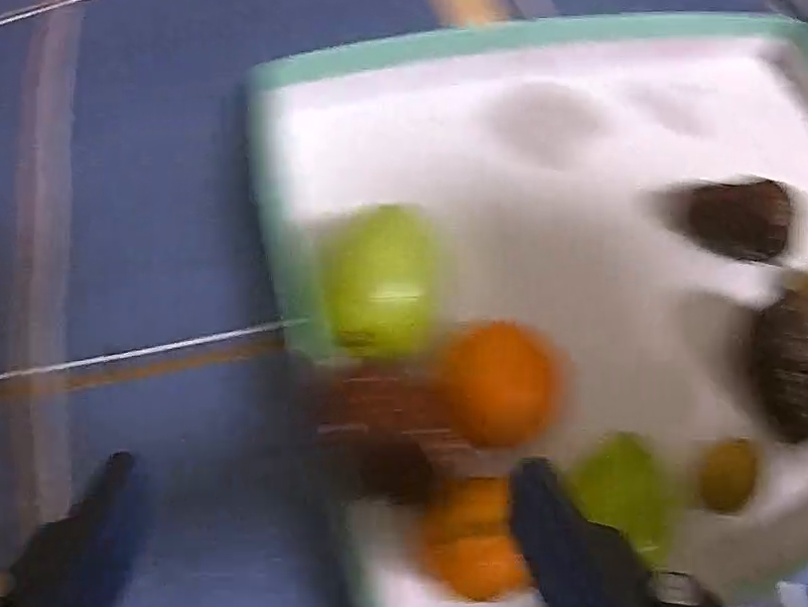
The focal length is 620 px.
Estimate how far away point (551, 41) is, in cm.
25.0
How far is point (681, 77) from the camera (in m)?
0.269
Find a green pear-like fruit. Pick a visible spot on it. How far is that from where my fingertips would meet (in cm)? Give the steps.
Where the fingertips would meet: pixel (320, 457), depth: about 13.1 cm
Green pear-like fruit: pixel (383, 266), depth: about 19.5 cm
Forward = object depth - fingertip depth = 19.5 - 13.1 = 6.4 cm
Right of the fingertips: about 2.0 cm
Down from the fingertips: about -4.4 cm
Total distance = sqrt(forward^2 + right^2 + down^2) = sqrt(6.4^2 + 2.0^2 + (-4.4)^2) = 8.0 cm
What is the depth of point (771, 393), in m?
0.183
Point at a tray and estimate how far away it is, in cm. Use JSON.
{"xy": [540, 143], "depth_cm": 25.5}
